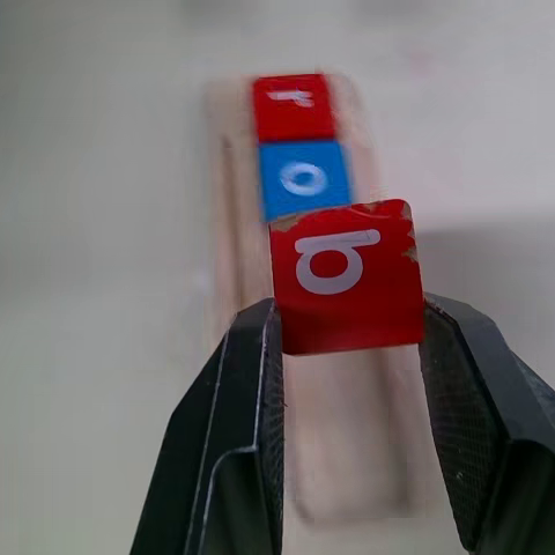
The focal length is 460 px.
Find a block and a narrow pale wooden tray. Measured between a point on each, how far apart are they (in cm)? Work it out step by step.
Block: at (303, 174), depth ≈ 16.1 cm
Narrow pale wooden tray: at (354, 415), depth ≈ 13.9 cm
Gap across the image ≈ 8.0 cm
Depth gap = 16.1 - 13.9 = 2.2 cm
Distance = √(gap across the image² + depth gap²) = √(8.0² + 2.2²) = 8.3 cm
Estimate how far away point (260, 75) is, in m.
0.192
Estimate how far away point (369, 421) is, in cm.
13.8
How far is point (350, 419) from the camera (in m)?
0.138
